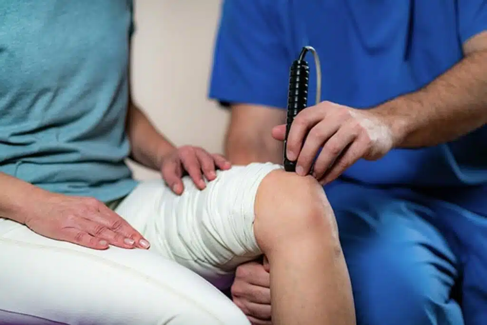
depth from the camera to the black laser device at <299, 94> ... 110.3 centimetres
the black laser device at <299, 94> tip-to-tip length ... 17.0 centimetres
